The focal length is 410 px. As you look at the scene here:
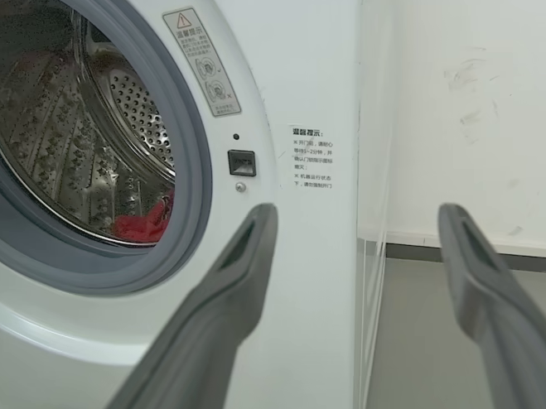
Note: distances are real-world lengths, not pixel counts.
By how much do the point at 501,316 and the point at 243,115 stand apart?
0.282 m

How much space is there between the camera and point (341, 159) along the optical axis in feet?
0.977

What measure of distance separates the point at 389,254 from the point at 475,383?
398 mm

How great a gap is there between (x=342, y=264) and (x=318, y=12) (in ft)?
0.639

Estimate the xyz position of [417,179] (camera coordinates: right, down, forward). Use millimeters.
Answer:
(334, -60, 915)

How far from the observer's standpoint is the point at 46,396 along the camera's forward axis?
0.589 metres

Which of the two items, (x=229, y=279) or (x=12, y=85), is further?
(x=12, y=85)

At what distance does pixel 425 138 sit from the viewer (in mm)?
869

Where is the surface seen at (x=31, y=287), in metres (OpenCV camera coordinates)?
(-0.272, 0.095, 0.522)

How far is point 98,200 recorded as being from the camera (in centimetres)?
77.0

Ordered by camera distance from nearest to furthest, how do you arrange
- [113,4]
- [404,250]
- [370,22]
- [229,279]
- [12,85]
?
[229,279] < [370,22] < [113,4] < [12,85] < [404,250]

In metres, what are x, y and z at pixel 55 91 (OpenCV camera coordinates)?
(-0.365, -0.194, 0.764)

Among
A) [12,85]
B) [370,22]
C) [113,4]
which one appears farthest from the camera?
[12,85]

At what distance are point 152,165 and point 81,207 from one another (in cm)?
15.2

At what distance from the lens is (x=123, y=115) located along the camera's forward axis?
2.823 feet

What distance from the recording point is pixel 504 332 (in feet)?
0.228

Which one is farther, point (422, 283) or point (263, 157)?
point (422, 283)

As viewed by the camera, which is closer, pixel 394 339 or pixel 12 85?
pixel 12 85

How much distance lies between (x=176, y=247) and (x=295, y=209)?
0.465 ft

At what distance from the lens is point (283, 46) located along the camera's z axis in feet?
0.904

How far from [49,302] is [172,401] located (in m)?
0.523

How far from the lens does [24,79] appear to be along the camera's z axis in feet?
2.317

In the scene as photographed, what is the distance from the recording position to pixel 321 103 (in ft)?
0.933
